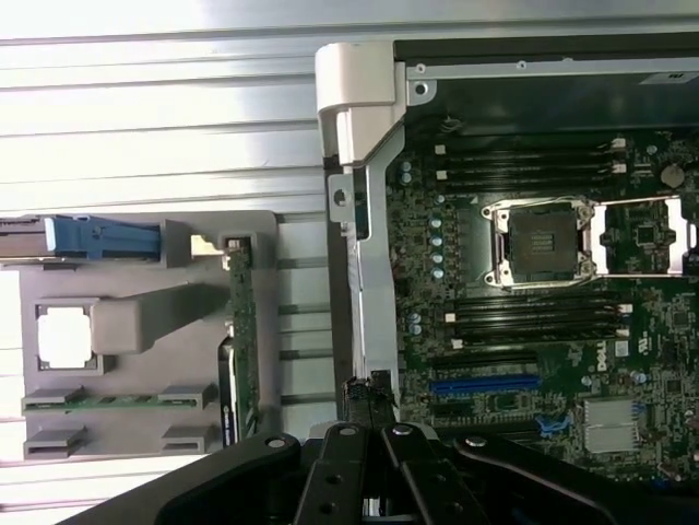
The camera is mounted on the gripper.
In the real scene, the surface at (210, 435) and the surface at (230, 267) are separated by 16 cm, point to point.
In the real scene, the surface at (430, 269) and the surface at (478, 63) are separated by 18 cm, point to point.
In the real scene, the surface at (90, 245) and the surface at (674, 47) are separated by 32 cm, point to point.
The surface at (210, 435) is at a depth of 36 cm.
The range from the camera to the surface at (90, 245) is 24 cm.
The range from the camera to the surface at (430, 269) is 36 cm.
